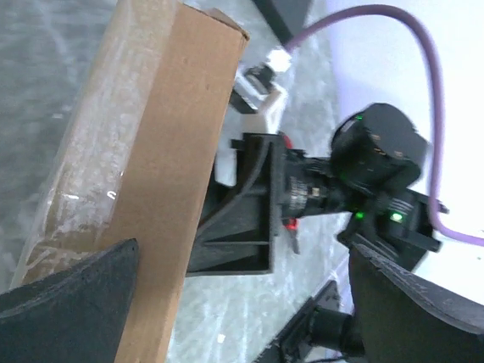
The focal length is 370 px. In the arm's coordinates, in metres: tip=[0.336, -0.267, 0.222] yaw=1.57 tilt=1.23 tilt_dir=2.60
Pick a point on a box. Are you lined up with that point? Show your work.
Box: pixel (135, 159)
Going straight down, the gripper lands at: (189, 245)
Offset right in the image ≈ -0.021 m
Offset up in the image ≈ 0.038 m
Image right, in the arm's axes = (cos(yaw), sin(yaw)) = (cos(1.57), sin(1.57)) = (0.001, 1.000)
Image up, in the arm's axes = (-sin(yaw), cos(yaw)) = (-1.000, 0.001)
Move = offset right · image right + offset up · image up = -0.021 · (0.001, 1.000) + 0.038 · (-1.000, 0.001) = (-0.038, -0.021) m
New position = tip + move = (0.336, -0.267) + (-0.038, -0.021) = (0.298, -0.288) m
Length of the move = √((-0.038)² + (-0.021)²) = 0.043 m
Lined up (within 0.02 m)? 0.043 ≥ 0.02, so no
